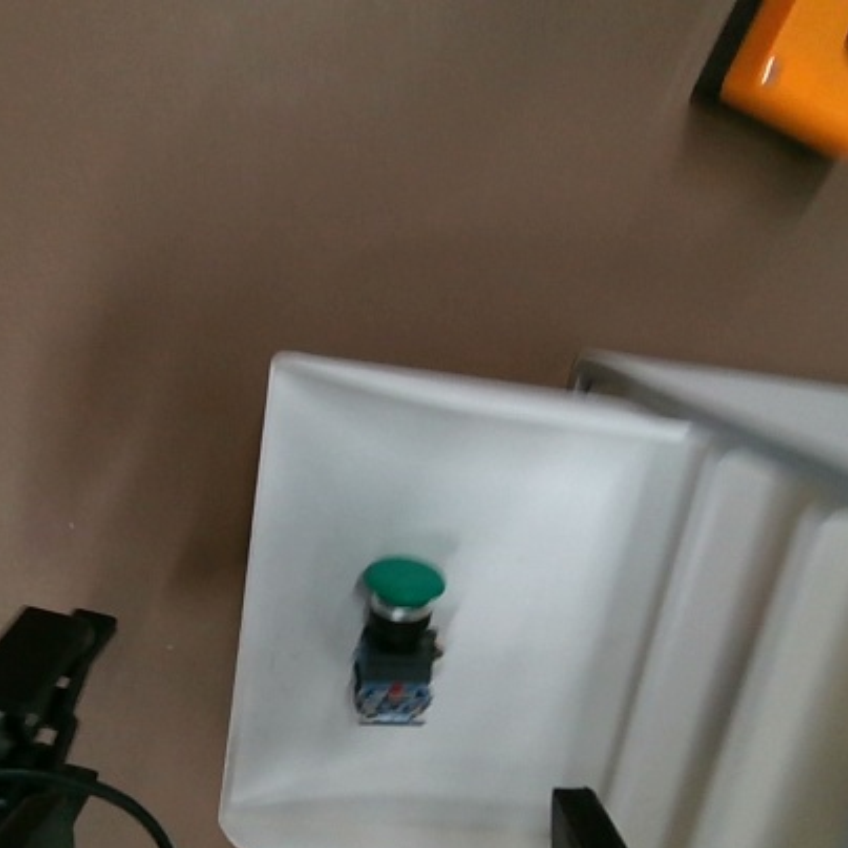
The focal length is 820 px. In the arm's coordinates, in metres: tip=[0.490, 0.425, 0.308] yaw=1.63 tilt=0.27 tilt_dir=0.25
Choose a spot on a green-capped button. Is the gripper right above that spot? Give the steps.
Green-capped button: pixel (406, 582)
Going straight down, the gripper lands at: (309, 406)
Gap right in the picture: about 0.046 m
Gap up in the picture: about -0.071 m
Picture right, in the arm's axes = (cos(yaw), sin(yaw)) = (cos(1.63), sin(1.63)) = (-0.059, 0.998)
Picture up, in the arm's axes = (-sin(yaw), cos(yaw)) = (-0.998, -0.059)
Move = gap right * picture right + gap up * picture up = 0.046 * (-0.059, 0.998) + (-0.071) * (-0.998, -0.059) = (0.068, 0.050) m
Target = tip + move = (0.490, 0.425) + (0.068, 0.050) = (0.558, 0.475) m
Length of the move = sqrt(0.068^2 + 0.050^2) = 0.084 m
Lined up (within 0.02 m)? 0.084 >= 0.02, so no
